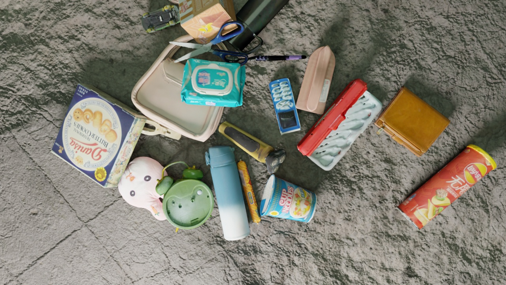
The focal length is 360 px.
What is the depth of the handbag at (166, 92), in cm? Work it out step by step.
Edge pixels: (147, 70), (217, 128)
Actual span parallel to the image plane ~ 20.5 cm
Span in the image = sqrt((217 - 147)**2 + (128 - 70)**2) = 91 px
Depth = focal length * actual span / span in the image = 360 * 20.5 / 91 = 81.1 cm
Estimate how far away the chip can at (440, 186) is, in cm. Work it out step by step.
Edge pixels: (408, 219), (486, 152)
Actual span parallel to the image plane ~ 23.1 cm
Span in the image = sqrt((486 - 408)**2 + (219 - 152)**2) = 103 px
Depth = focal length * actual span / span in the image = 360 * 23.1 / 103 = 80.7 cm
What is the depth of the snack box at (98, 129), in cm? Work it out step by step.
Edge pixels: (113, 98), (82, 173)
Actual span parallel to the image plane ~ 18.7 cm
Span in the image = sqrt((113 - 82)**2 + (173 - 98)**2) = 81 px
Depth = focal length * actual span / span in the image = 360 * 18.7 / 81 = 83.1 cm
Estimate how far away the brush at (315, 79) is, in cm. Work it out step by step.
Edge pixels: (326, 45), (309, 112)
Actual span parallel to the image plane ~ 15.1 cm
Span in the image = sqrt((326 - 309)**2 + (112 - 45)**2) = 69 px
Depth = focal length * actual span / span in the image = 360 * 15.1 / 69 = 78.8 cm
